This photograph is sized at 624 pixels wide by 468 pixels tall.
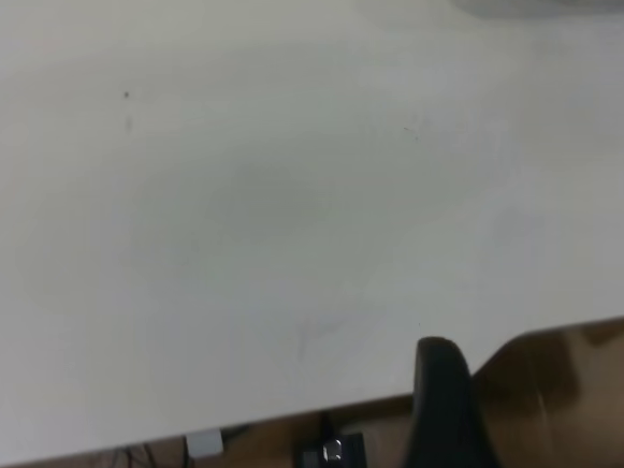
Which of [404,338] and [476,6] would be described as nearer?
[404,338]

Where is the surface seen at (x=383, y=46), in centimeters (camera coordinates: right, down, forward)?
(5.1, -13.4, 47.0)

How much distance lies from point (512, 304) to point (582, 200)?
0.290 feet

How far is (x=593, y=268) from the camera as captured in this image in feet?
1.39

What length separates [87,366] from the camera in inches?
15.73

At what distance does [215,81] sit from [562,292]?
0.27 metres

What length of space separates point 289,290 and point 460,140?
15.6 cm

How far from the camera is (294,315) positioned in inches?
16.15

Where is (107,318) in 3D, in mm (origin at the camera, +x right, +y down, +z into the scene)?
(-125, 52, 408)

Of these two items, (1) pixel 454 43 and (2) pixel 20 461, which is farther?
(1) pixel 454 43

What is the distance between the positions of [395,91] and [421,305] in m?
0.15

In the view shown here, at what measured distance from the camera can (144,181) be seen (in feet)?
1.43

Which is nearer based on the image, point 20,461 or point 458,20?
point 20,461

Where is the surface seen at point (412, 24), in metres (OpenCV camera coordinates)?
(0.073, -0.152, 0.476)

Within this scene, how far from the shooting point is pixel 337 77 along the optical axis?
18.19 inches

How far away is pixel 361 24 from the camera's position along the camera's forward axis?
476mm

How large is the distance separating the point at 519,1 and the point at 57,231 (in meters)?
0.36

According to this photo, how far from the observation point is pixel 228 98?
45.6 centimetres

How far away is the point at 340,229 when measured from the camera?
1.403ft

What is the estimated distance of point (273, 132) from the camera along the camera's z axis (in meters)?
0.45

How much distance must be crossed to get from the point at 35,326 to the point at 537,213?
0.33 m
